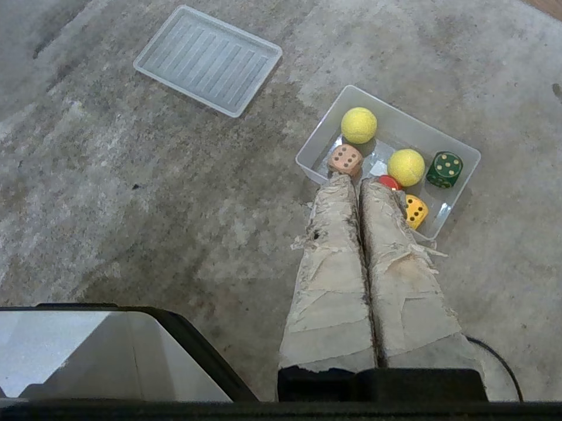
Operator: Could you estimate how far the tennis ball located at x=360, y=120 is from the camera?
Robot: Around 651 millimeters.
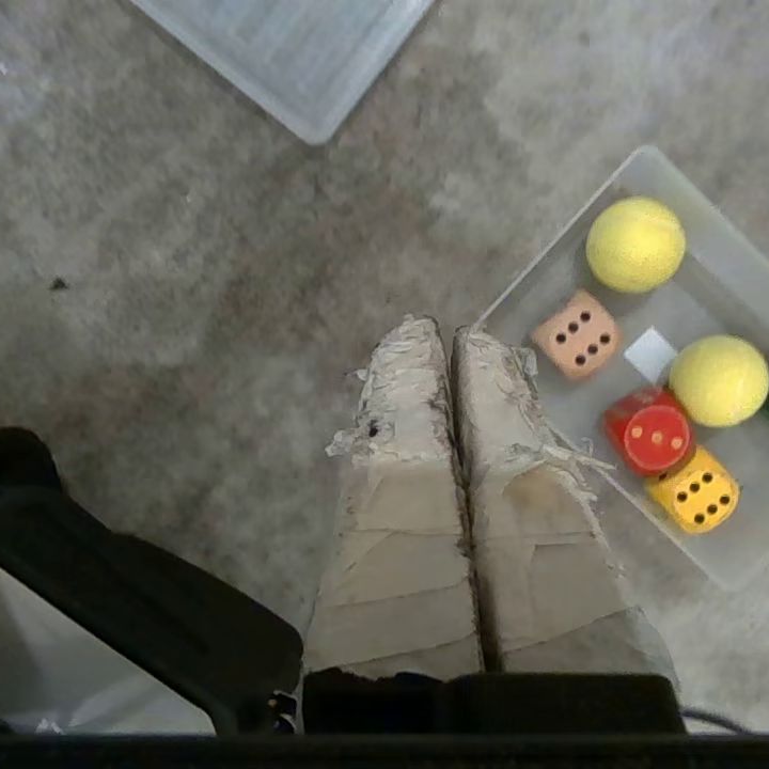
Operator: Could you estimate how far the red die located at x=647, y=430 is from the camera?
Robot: Around 474 millimeters.
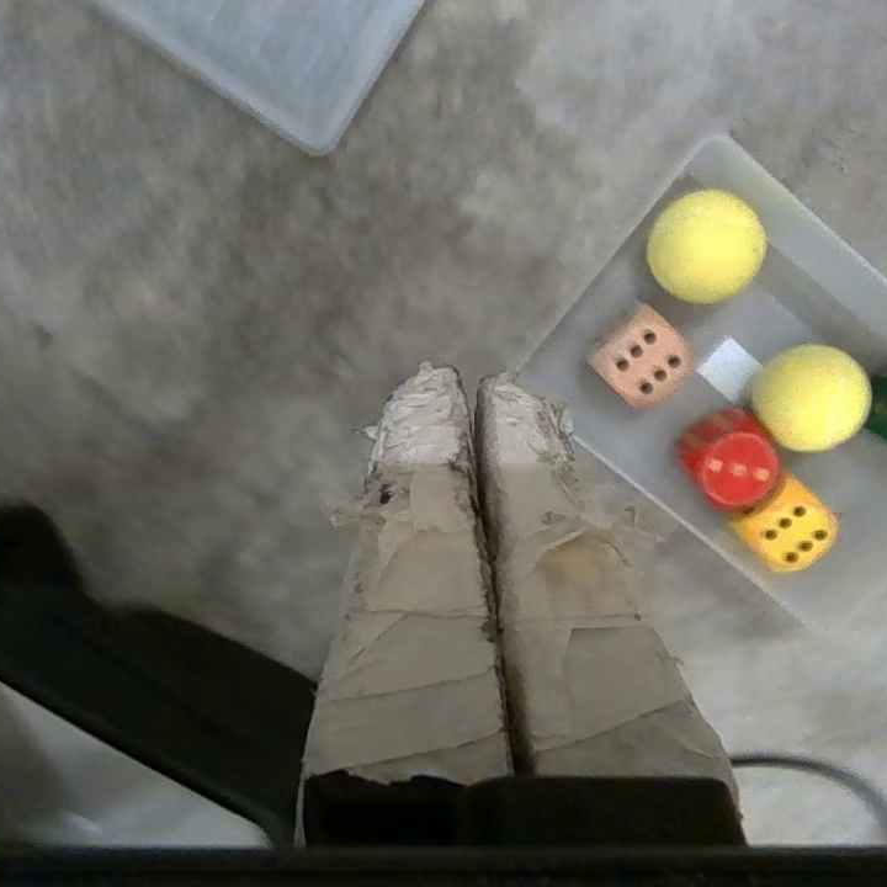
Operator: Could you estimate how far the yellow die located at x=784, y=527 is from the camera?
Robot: Around 482 millimeters.
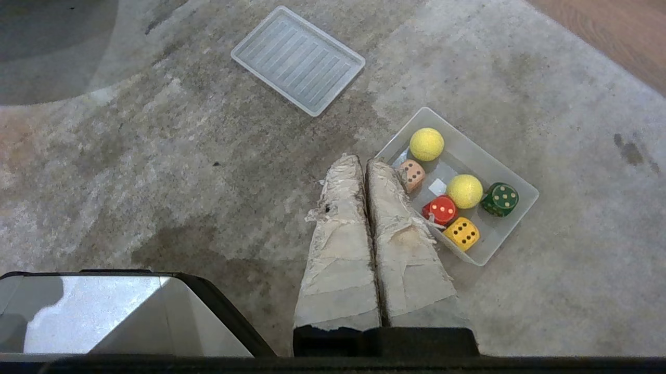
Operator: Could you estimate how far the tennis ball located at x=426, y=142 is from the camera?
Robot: Around 625 millimeters.
